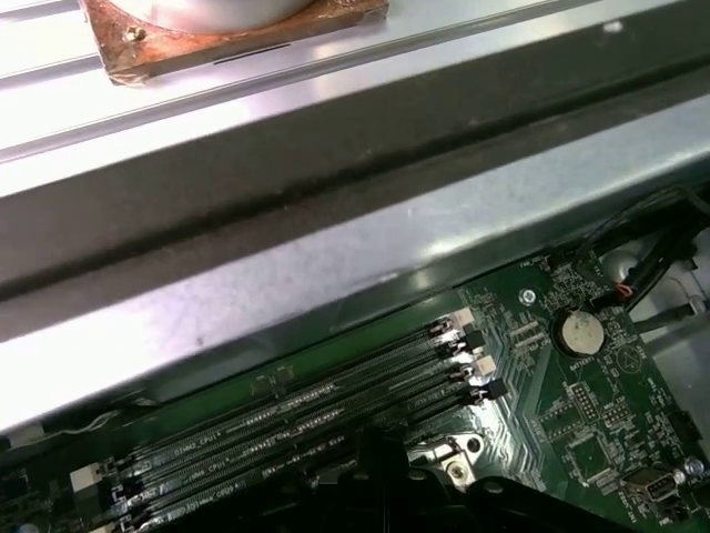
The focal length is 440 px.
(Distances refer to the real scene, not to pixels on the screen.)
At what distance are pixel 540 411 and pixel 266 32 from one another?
23.7 centimetres

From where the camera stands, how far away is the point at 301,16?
0.246 meters

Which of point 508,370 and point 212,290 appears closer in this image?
point 212,290

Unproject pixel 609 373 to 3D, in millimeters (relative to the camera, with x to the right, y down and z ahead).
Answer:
(117, 46, 199)

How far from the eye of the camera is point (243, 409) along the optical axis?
0.579 ft

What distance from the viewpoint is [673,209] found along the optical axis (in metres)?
0.238

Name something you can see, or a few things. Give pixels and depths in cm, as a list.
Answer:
- coin battery [577, 330]: 19.6 cm

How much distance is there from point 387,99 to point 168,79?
23.4cm

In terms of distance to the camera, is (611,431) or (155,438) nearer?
(155,438)

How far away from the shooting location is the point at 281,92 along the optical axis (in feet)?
0.788

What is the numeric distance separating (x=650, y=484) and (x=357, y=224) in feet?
0.660

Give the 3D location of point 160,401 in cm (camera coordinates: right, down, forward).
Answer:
(-7.7, 5.1, 17.3)

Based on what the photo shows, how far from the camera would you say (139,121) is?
227mm

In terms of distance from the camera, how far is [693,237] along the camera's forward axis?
0.748 feet

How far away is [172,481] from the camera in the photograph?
0.167 metres

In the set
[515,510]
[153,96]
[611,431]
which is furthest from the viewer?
[153,96]

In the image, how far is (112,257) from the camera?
37 mm

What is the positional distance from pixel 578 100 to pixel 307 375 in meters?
0.155
